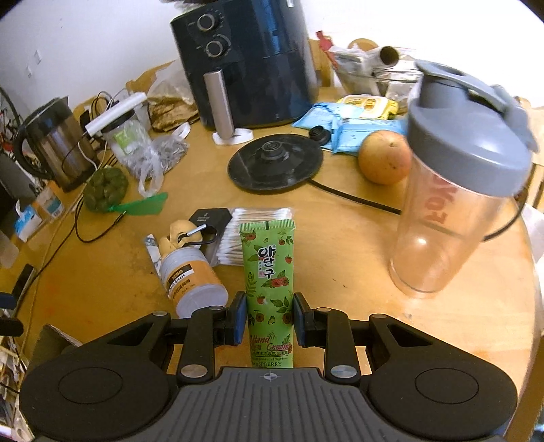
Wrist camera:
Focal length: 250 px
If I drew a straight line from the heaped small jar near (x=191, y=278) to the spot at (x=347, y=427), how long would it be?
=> Approximately 0.195 meters
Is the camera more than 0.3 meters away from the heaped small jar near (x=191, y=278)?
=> Nope
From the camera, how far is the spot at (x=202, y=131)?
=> Approximately 0.497 meters
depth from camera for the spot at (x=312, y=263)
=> Approximately 0.246 meters
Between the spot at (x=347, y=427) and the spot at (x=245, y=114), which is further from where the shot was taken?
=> The spot at (x=245, y=114)
